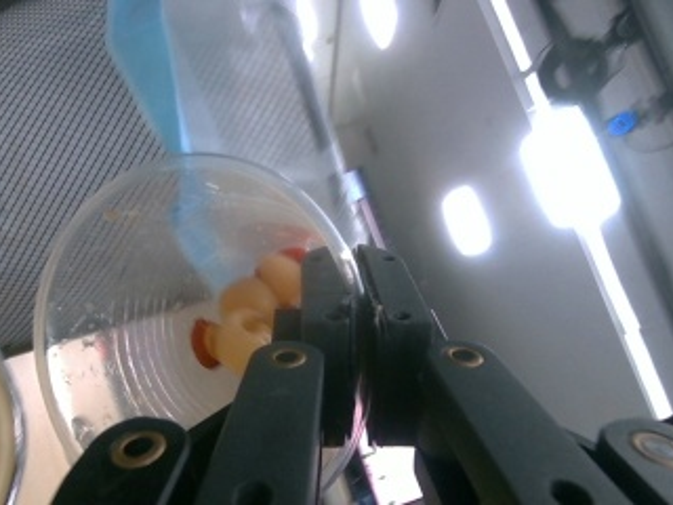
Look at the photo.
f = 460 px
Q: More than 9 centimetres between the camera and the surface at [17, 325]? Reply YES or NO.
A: YES.
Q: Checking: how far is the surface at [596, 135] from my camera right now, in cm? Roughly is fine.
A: 184 centimetres.
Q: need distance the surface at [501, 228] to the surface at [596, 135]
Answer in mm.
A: 609 millimetres.
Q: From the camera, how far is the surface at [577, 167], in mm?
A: 1985 millimetres.
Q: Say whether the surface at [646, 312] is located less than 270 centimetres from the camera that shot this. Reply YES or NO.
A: YES.
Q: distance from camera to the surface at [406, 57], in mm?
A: 2381 millimetres.
